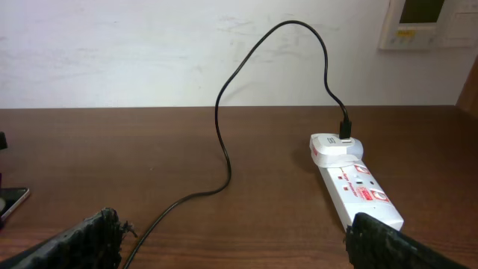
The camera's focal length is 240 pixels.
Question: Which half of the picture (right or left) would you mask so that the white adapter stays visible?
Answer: Left.

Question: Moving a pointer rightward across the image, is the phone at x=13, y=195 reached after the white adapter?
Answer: No.

